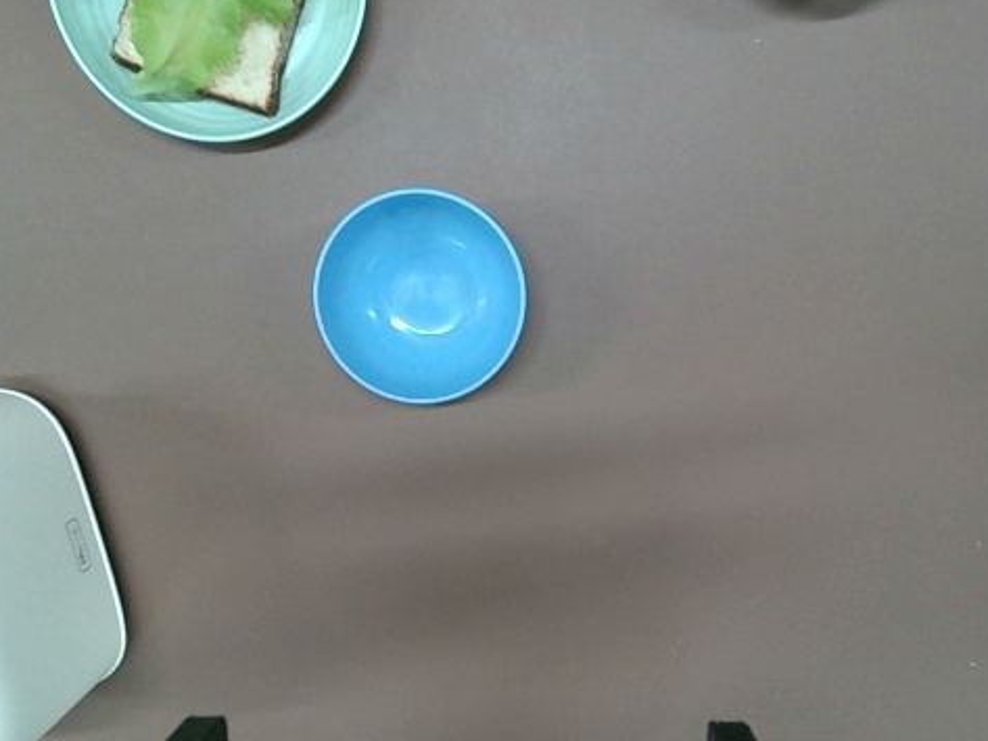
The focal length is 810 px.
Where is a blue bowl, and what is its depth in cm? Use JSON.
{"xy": [420, 278], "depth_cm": 54.9}
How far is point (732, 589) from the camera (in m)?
0.612
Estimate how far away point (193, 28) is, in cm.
49.7
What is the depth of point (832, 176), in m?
0.549
